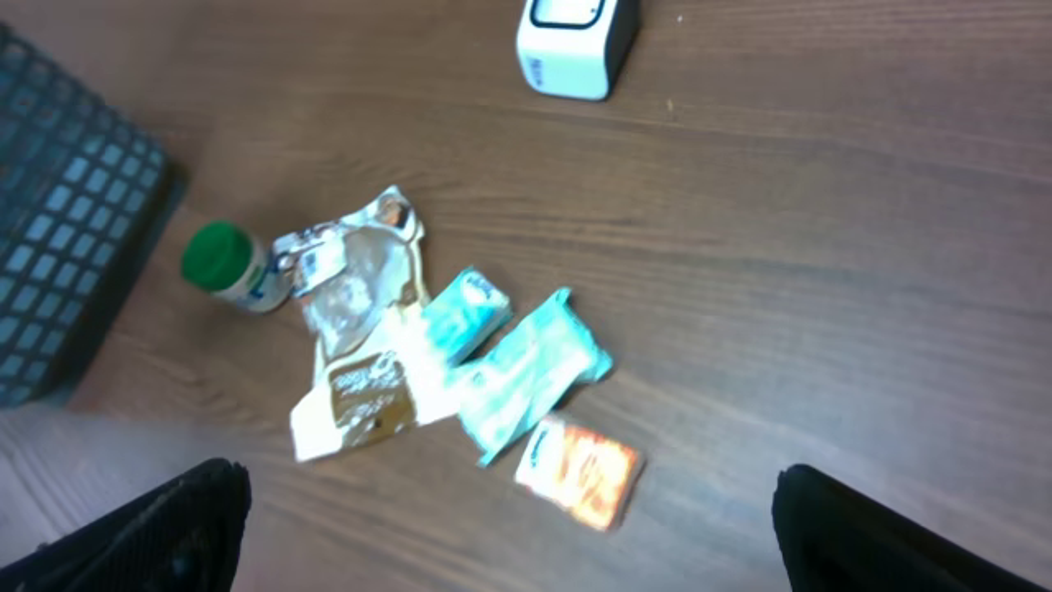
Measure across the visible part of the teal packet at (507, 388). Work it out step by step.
Actual span ≈ 12.0 cm
Endpoints: (463, 422), (587, 328)
Span in pixels = sqrt((587 - 463)^2 + (422 - 328)^2) = 156 px
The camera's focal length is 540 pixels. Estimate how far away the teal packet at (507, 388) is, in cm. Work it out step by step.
Distance from the camera = focal length * actual span / span in pixels = 540 * 12.0 / 156 = 41.5 cm
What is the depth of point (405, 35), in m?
0.656
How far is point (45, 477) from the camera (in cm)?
58.2
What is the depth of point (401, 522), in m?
0.412
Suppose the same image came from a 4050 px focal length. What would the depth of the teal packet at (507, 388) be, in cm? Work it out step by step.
Distance from the camera = focal length * actual span / span in pixels = 4050 * 12.0 / 156 = 311.5 cm
